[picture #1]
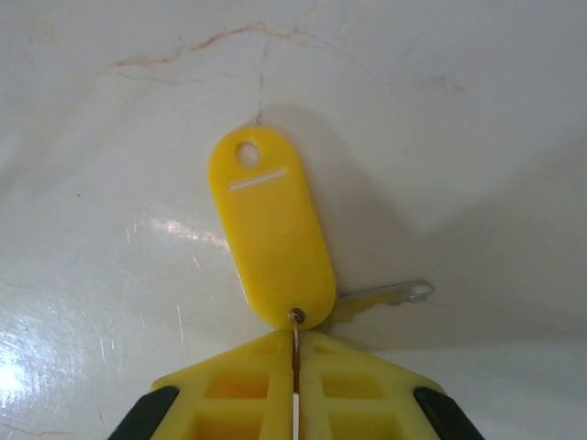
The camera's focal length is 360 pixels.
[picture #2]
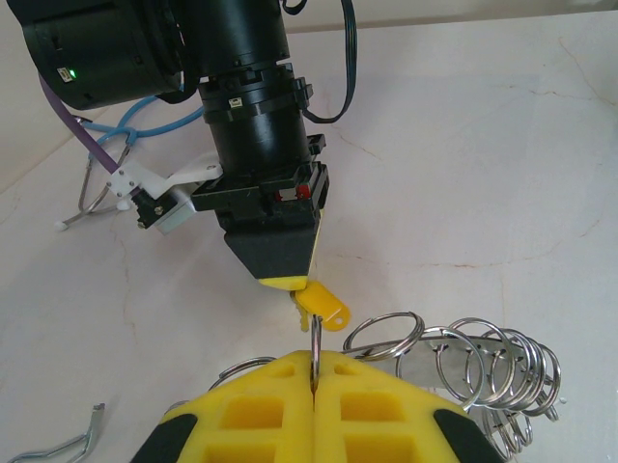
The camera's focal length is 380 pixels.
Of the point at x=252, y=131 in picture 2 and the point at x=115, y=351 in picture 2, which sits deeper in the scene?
point at x=115, y=351 in picture 2
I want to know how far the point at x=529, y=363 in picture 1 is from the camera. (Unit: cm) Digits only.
8.3
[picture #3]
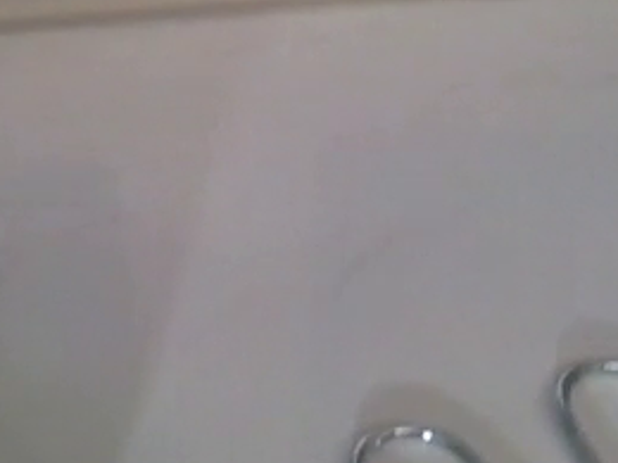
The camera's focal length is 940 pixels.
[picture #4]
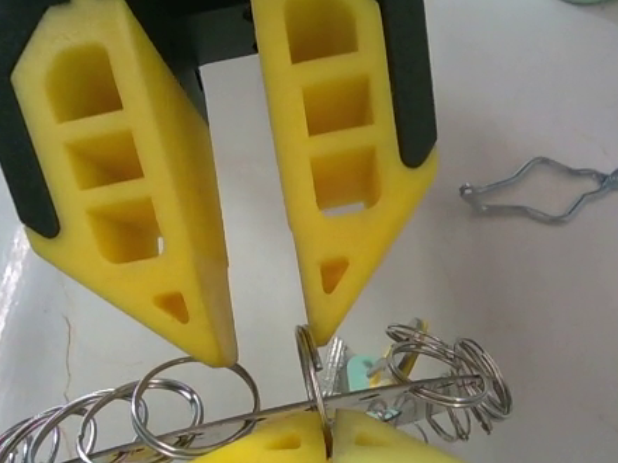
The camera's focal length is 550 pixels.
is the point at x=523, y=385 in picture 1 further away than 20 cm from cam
no
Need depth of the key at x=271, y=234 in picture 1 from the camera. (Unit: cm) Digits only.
8.3
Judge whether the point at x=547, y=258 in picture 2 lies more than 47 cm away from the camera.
no
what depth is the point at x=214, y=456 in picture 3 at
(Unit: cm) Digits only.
27.6
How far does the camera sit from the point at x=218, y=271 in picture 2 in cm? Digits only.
32.2
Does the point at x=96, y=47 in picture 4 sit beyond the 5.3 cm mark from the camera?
yes
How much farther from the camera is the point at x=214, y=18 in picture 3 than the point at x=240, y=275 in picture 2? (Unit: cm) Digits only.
15.2
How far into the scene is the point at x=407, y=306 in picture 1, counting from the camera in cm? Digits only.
8.6
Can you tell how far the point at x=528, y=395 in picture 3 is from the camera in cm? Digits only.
29.7
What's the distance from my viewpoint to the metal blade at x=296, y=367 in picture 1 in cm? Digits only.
7.7
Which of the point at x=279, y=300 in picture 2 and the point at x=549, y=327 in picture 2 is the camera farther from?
point at x=279, y=300 in picture 2
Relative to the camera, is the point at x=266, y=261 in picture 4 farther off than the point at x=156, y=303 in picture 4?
yes
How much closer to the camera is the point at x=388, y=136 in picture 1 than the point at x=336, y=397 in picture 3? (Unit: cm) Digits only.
21.8
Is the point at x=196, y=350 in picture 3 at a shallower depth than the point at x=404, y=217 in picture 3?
yes
